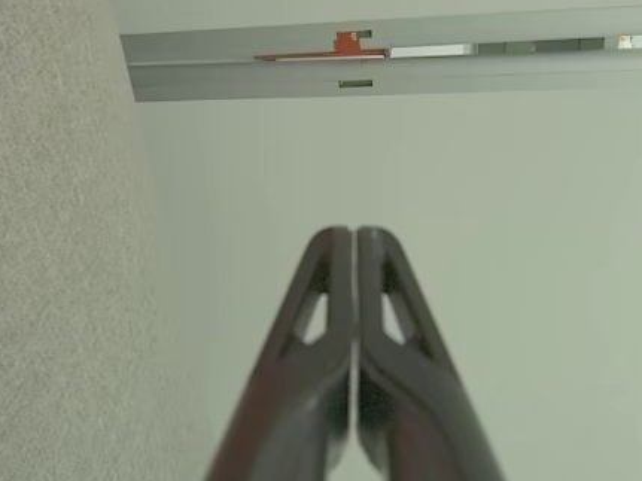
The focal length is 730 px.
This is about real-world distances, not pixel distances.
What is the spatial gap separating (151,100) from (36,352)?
0.518 meters

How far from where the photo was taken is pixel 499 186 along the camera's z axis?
0.793 m

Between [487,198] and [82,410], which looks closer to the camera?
[82,410]

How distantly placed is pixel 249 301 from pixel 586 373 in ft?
1.457

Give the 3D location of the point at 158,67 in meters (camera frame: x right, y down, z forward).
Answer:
(-0.167, -0.180, 0.745)

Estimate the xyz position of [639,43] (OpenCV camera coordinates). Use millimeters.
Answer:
(309, -191, 692)

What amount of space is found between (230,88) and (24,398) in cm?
52.1

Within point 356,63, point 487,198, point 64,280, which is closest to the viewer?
point 64,280

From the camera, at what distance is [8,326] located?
26.7 centimetres

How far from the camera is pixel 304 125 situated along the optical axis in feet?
2.517

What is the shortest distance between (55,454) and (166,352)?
6.01 inches

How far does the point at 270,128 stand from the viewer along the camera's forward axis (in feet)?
2.533

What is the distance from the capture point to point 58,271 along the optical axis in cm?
30.8

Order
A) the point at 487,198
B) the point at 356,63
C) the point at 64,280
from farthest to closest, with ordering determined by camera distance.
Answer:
the point at 487,198
the point at 356,63
the point at 64,280

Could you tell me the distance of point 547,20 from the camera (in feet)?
2.248

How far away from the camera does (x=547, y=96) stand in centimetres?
73.0

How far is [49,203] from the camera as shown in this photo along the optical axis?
30.1 centimetres

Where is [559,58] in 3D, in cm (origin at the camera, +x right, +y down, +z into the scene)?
(23.5, -18.0, 70.7)

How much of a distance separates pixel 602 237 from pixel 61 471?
2.227 feet

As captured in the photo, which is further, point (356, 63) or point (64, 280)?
point (356, 63)

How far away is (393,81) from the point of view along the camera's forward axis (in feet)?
2.403

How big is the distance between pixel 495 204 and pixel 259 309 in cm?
31.7
